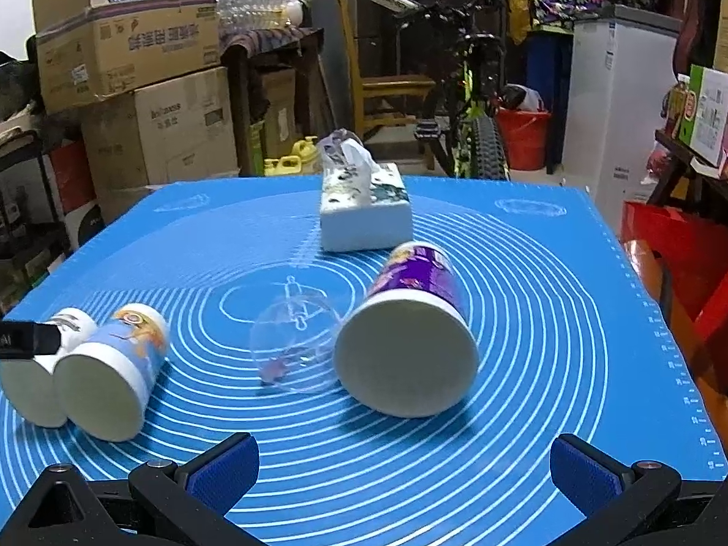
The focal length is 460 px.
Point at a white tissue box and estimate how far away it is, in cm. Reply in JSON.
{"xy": [376, 218], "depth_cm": 42.9}
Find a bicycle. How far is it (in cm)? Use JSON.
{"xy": [472, 99], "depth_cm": 105.3}
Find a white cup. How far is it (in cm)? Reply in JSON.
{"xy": [105, 381], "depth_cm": 22.8}
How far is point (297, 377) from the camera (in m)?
0.306
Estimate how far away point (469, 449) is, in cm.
25.6
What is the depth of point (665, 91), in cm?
109.4
